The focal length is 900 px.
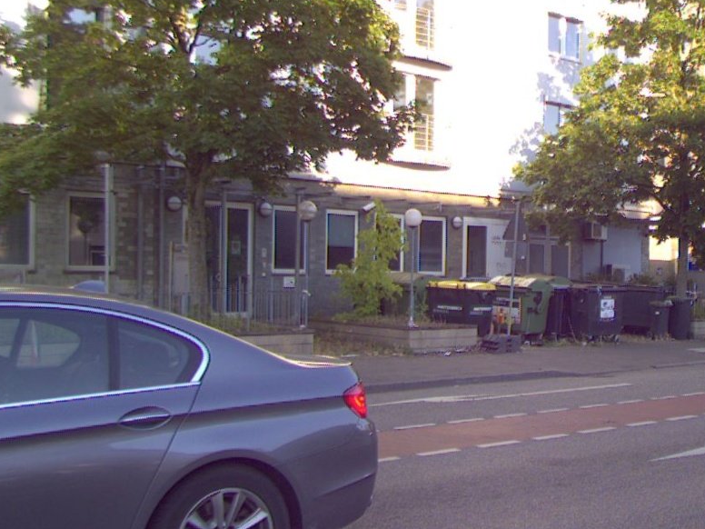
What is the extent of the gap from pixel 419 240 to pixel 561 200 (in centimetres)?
414

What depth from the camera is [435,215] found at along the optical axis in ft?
84.1

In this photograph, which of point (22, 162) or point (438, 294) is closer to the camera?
point (22, 162)

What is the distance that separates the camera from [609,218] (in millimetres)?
26150

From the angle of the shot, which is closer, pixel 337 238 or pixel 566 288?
pixel 566 288

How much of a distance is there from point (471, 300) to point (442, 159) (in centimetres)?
725

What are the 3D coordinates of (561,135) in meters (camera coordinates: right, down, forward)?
(6.09, -3.60, 25.64)

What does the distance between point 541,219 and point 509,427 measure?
591 inches

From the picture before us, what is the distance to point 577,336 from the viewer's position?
788 inches

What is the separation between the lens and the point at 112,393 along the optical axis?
3948 mm

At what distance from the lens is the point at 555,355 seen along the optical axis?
685 inches

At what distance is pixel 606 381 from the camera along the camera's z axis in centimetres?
1389

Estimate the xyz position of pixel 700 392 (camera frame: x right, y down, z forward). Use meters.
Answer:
(4.85, 1.71, 12.01)

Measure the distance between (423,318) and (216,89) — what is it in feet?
21.5

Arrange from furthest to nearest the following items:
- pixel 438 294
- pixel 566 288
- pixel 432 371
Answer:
pixel 566 288, pixel 438 294, pixel 432 371

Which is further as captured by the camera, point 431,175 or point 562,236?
point 431,175

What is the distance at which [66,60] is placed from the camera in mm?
14795

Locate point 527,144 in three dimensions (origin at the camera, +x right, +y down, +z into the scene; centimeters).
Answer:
(544, -358, 2754)

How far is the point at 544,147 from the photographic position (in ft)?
86.2

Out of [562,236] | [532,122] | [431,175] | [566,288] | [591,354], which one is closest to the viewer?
[591,354]

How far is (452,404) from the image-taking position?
1130cm

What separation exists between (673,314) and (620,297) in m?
2.37

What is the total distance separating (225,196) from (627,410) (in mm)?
13443
